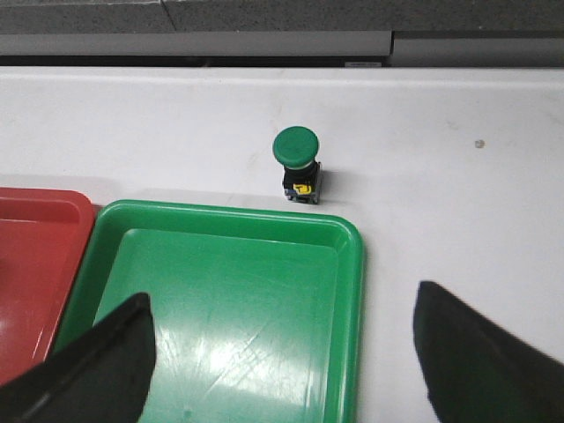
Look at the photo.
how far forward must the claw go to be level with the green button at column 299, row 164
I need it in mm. 236 mm
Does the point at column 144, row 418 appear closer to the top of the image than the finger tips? no
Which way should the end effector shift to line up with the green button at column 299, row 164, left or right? right
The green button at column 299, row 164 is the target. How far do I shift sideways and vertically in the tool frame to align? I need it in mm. right: 11 mm, then down: 23 mm
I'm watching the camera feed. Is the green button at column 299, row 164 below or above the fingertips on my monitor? above
